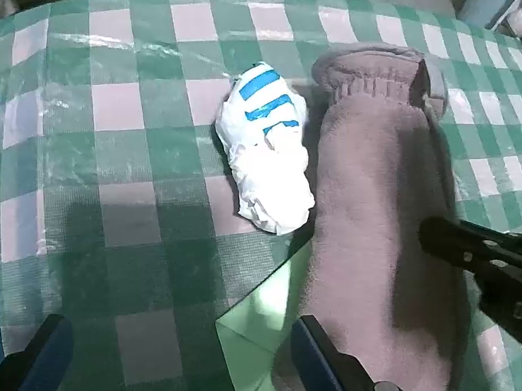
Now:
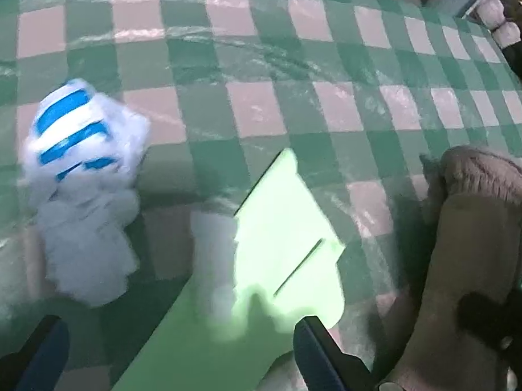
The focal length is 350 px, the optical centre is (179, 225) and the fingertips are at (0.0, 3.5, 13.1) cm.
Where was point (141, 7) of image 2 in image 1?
[272, 13]
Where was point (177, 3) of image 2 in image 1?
[298, 12]
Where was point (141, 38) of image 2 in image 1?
[276, 38]
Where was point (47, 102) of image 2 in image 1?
[248, 75]
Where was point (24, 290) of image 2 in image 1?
[210, 227]
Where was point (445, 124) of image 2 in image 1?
[491, 121]
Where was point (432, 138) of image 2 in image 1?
[482, 132]
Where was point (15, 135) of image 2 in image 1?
[188, 103]
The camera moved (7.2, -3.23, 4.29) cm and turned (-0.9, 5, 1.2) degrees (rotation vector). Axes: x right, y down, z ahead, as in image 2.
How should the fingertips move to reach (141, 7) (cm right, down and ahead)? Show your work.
In image 1: (272, 13)
Lens distortion: too large to triangulate
Depth by eye ≈ 18.8 cm
Right of the camera ≈ -2.4 cm
Down from the camera ≈ -13.7 cm
From the fingertips = (right, down, depth) − fingertips = (-2.4, -13.7, 18.8) − (0.0, 3.5, 13.1) = (-2.4, -17.2, 5.7) cm
Would the fingertips close on that exact spot? no
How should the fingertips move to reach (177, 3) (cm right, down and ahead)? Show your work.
In image 1: (298, 12)
Lens distortion: too large to triangulate
Depth by eye ≈ 19.1 cm
Right of the camera ≈ -0.2 cm
Down from the camera ≈ -14.3 cm
From the fingertips = (right, down, depth) − fingertips = (-0.2, -14.3, 19.1) − (0.0, 3.5, 13.1) = (-0.2, -17.8, 6.0) cm
Would the fingertips close on that exact spot? no
